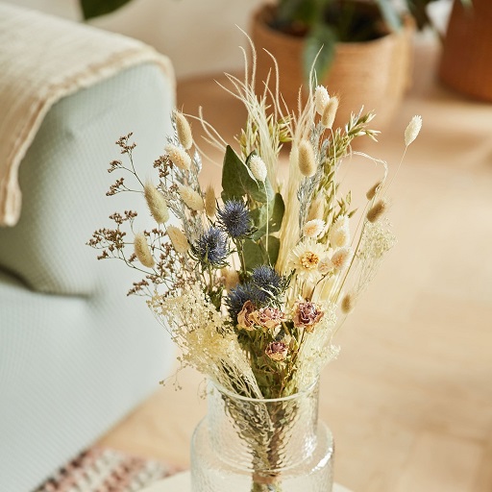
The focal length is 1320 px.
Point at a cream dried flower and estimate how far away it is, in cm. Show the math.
Location: (156, 203)
Endpoints: (147, 182), (164, 222)
Size in pixels = √((164 - 147)² + (222 - 182)²) = 43 px
True size ≈ 4.1 cm
Distance from the camera = focal length × true size / size in pixels = 1320 × 4.1 / 43 = 125.9 cm
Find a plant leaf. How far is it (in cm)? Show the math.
Location: (242, 180)
Endpoints: (224, 163), (265, 202)
Size in pixels = √((265 - 224)² + (202 - 163)²) = 57 px
True size ≈ 5.3 cm
Distance from the camera = focal length × true size / size in pixels = 1320 × 5.3 / 57 = 122.7 cm
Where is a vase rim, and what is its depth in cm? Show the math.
Location: (265, 399)
Endpoints: (210, 383), (311, 391)
Size in pixels = √((311 - 210)² + (391 - 383)²) = 101 px
True size ≈ 10.1 cm
Distance from the camera = focal length × true size / size in pixels = 1320 × 10.1 / 101 = 132.0 cm
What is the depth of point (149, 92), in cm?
177.7
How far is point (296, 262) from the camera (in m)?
1.22
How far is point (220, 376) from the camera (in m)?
1.31
